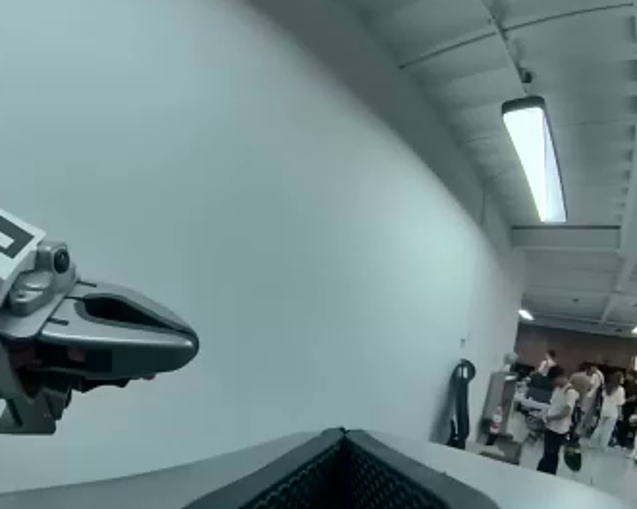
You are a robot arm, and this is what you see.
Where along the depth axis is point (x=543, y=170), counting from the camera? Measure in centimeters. 127 centimeters
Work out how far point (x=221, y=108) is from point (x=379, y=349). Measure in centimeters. 114 centimeters
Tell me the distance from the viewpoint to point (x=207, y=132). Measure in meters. 0.77 meters
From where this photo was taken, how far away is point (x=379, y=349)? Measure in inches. 51 inches
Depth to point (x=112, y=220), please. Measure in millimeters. 627 millimeters
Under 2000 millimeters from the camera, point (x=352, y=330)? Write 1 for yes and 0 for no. 1
